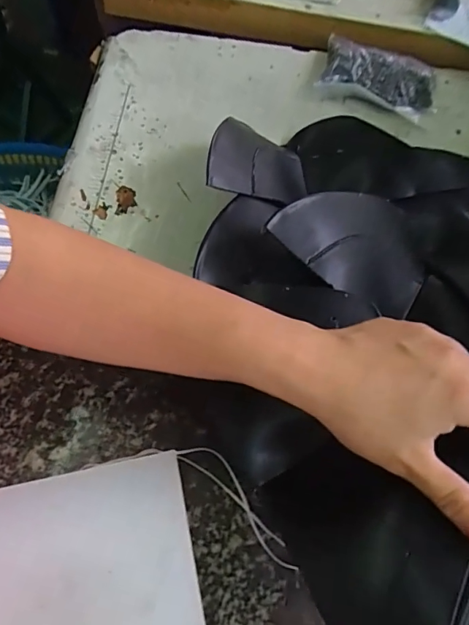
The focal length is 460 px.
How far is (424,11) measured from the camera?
52.1 cm

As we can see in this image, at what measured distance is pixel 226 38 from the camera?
0.55 metres

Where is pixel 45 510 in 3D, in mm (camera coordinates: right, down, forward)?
(-104, 109, 255)

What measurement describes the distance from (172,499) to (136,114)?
0.39 metres

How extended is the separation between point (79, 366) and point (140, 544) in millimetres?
127

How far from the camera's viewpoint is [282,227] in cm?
30.6

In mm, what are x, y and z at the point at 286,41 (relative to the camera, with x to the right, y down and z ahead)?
(64, -334, 569)

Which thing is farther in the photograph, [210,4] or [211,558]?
[210,4]

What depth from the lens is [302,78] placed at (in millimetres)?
519

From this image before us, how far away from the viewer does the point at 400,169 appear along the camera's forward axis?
424mm

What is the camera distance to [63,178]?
43.1cm

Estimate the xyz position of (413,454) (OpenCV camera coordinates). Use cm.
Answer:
(8.5, 6.7, 22.0)

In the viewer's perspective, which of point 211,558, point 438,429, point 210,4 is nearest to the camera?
point 438,429

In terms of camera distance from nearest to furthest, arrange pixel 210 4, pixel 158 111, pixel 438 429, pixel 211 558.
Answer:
pixel 438 429 < pixel 211 558 < pixel 158 111 < pixel 210 4

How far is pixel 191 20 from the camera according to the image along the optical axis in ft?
1.91

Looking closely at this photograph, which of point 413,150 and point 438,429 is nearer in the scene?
point 438,429

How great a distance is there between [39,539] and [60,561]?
0.02 meters

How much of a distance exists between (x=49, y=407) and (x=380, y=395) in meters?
0.21

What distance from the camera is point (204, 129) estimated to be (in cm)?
48.3

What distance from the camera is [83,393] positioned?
1.032 feet

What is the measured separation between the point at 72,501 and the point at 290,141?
0.38 meters

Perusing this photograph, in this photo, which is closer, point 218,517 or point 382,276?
point 218,517

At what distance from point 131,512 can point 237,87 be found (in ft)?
1.50
